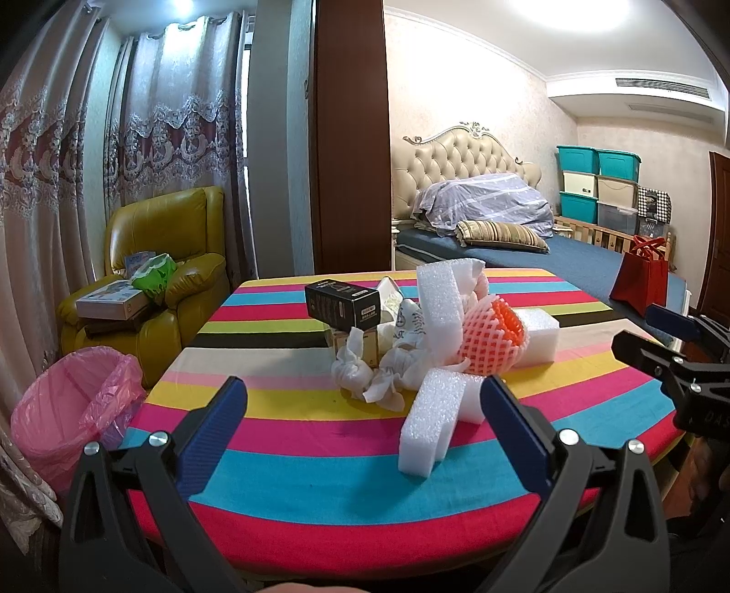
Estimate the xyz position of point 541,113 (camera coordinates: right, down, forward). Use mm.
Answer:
(2172, -2297, 2375)

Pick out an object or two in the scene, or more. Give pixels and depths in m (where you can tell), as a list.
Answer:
- yellow armchair (159, 273): 1.062 m
- black box (342, 304): 0.273 m
- pink-lined trash bin (68, 410)
- long foam strip (431, 421): 0.174 m
- table (283, 456): 0.199 m

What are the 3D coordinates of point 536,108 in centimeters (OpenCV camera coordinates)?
(207.7, -232.2, 233.6)

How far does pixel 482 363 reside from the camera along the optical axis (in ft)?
0.817

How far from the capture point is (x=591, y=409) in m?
0.209

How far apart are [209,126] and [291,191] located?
79.5 centimetres

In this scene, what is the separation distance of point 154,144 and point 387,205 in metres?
1.721

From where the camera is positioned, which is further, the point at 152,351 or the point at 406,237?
the point at 406,237

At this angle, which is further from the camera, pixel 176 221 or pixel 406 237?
pixel 406 237

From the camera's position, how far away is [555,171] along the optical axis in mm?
2669

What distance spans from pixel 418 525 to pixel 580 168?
376.6cm

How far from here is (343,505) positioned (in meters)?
0.159

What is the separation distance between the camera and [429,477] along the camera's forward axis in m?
0.179

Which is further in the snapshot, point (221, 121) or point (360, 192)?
point (221, 121)

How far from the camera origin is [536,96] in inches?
90.12

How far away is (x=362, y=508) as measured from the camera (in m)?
0.157

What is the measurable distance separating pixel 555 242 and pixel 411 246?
112.7 centimetres

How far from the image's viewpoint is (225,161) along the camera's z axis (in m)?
1.496
